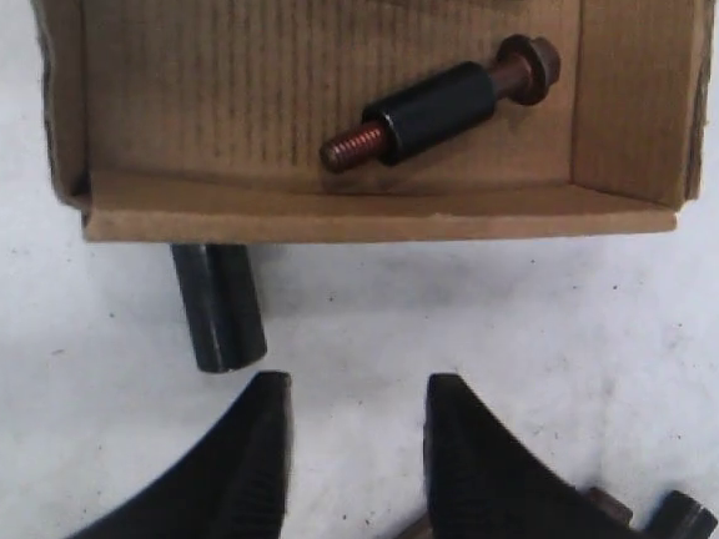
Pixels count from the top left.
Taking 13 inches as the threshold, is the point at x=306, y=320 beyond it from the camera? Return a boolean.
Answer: False
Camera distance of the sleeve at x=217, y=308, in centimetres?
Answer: 14.8 centimetres.
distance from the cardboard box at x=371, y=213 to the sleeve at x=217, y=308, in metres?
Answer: 0.044 metres.
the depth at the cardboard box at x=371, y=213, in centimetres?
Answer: 13.7 centimetres.
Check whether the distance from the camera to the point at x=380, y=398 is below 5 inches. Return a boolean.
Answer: False
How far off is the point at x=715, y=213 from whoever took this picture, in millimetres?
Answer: 239 millimetres.
